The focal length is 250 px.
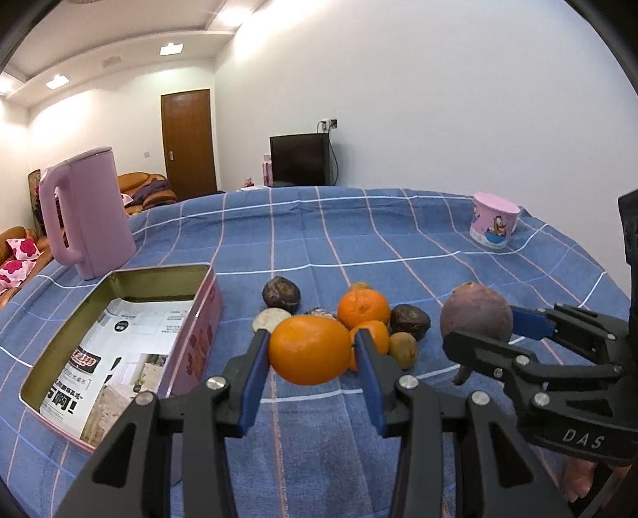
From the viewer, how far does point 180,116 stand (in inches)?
124.66

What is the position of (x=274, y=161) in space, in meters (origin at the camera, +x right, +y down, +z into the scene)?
(-0.390, -0.871, 2.071)

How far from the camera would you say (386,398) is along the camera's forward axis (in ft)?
0.228

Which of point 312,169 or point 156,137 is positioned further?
point 156,137

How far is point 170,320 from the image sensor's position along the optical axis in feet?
0.711

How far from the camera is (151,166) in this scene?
3171 millimetres

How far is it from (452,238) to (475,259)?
0.083 metres

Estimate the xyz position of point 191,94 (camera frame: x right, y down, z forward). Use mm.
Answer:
(-2115, -2835, 3122)

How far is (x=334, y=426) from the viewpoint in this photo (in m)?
0.130

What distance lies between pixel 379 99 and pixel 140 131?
3.747m

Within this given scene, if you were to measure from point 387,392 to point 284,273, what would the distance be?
24.3 centimetres

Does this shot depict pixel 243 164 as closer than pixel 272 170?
No

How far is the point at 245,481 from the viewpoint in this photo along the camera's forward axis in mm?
93

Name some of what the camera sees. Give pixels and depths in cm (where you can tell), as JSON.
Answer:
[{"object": "tin", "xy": [56, 361]}, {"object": "counter", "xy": [401, 247], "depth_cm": 37.1}]

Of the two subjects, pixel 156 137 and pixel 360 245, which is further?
pixel 156 137

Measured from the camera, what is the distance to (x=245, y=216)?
425 millimetres

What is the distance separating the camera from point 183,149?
3.443m

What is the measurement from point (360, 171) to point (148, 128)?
363.7 centimetres
